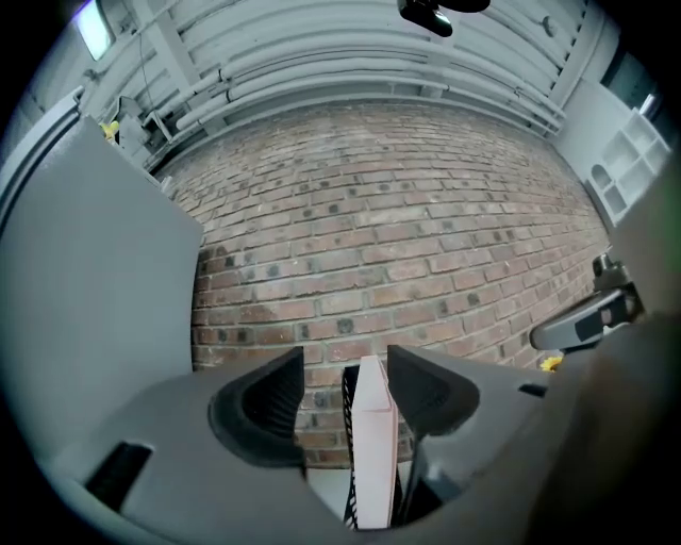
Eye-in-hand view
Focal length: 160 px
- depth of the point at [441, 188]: 489 millimetres
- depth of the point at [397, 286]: 399 millimetres
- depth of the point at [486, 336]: 335 millimetres
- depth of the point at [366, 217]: 469 millimetres
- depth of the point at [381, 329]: 371 millimetres
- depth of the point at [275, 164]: 590 millimetres
